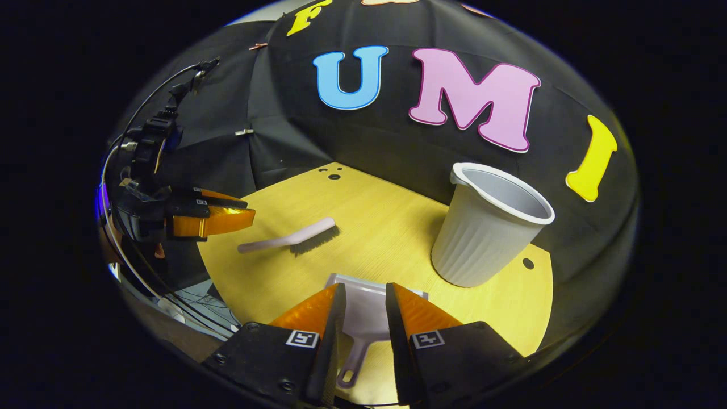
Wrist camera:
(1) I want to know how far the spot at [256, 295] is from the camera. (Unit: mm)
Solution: 264 millimetres.
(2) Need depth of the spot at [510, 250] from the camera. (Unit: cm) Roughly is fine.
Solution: 21 centimetres.
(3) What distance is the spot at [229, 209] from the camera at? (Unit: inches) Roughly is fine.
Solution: 8 inches.
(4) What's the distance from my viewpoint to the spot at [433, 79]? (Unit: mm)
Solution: 325 millimetres.
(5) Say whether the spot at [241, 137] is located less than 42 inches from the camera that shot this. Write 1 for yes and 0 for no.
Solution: 1
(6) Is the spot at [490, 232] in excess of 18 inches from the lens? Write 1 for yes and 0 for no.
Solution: 0
